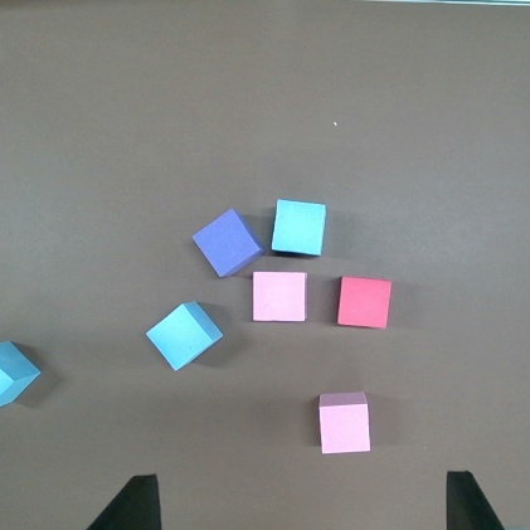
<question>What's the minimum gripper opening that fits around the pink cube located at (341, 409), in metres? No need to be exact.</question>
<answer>Just about 0.06 m.</answer>
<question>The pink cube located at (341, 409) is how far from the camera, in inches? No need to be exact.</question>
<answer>24 in.</answer>
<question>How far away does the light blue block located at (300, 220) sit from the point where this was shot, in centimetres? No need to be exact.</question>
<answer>The depth is 59 cm.</answer>
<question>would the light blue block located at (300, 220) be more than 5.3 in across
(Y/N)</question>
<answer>N.</answer>
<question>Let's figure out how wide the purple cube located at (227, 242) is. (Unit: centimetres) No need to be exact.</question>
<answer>That'd be about 6 cm.</answer>
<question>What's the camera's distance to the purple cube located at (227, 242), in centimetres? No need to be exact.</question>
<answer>The depth is 59 cm.</answer>
